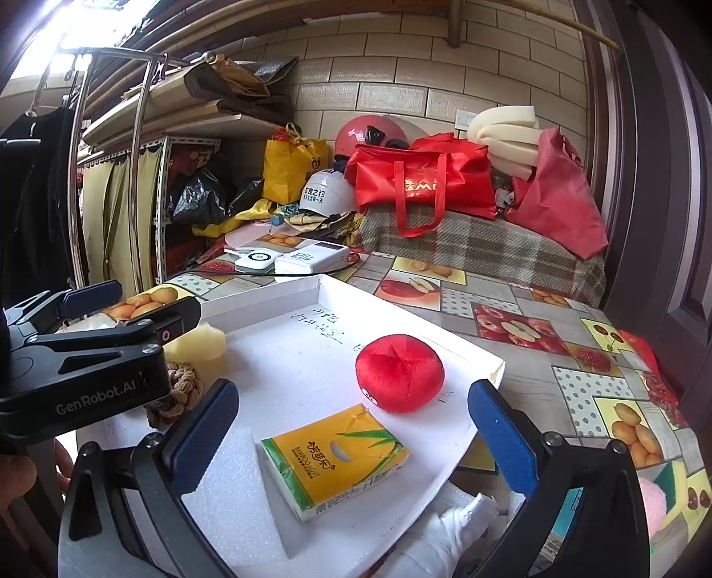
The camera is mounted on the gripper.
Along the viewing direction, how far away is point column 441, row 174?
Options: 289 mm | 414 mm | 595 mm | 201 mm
595 mm

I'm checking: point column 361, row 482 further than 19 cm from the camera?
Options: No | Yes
No

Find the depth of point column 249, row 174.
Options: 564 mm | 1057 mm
1057 mm

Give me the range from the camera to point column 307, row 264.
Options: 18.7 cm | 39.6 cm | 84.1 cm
39.6 cm

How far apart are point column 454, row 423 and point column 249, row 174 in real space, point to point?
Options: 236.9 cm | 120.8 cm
120.8 cm

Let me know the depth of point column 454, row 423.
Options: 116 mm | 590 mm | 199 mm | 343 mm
199 mm

